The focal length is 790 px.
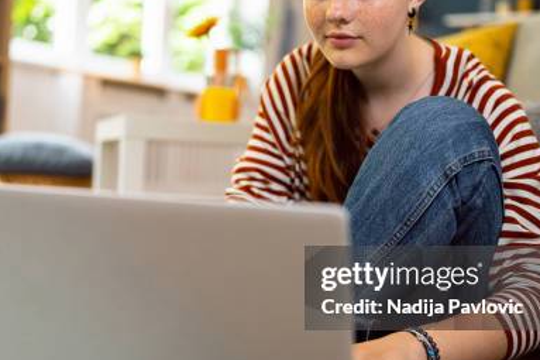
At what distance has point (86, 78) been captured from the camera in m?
3.67

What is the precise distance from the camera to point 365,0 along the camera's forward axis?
0.90 meters

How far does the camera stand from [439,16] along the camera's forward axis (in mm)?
4741

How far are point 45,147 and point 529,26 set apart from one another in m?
1.57

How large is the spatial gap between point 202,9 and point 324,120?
11.8 ft

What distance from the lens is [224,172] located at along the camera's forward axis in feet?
9.02

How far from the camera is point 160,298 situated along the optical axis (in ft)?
1.83

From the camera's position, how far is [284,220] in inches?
19.4

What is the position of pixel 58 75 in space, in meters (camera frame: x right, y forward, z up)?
(-0.98, 3.62, 0.48)

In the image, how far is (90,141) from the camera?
369cm

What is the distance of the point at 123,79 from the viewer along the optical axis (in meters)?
3.81

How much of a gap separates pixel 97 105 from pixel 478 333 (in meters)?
3.20

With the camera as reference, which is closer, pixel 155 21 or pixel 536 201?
pixel 536 201

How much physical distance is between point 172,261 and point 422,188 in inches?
12.3

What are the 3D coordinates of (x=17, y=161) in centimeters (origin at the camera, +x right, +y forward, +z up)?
(-85, 262, 6)

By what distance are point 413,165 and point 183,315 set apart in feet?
1.02

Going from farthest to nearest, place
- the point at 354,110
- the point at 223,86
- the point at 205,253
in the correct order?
the point at 223,86
the point at 354,110
the point at 205,253

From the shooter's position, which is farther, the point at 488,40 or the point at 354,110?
the point at 488,40

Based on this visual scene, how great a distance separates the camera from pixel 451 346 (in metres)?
0.74

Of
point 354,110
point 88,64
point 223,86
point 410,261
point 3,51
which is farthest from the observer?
point 88,64

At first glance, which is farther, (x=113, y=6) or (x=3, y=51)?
(x=113, y=6)

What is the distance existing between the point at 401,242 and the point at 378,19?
0.91ft

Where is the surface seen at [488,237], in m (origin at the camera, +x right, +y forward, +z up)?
(0.23, 0.84, -0.06)
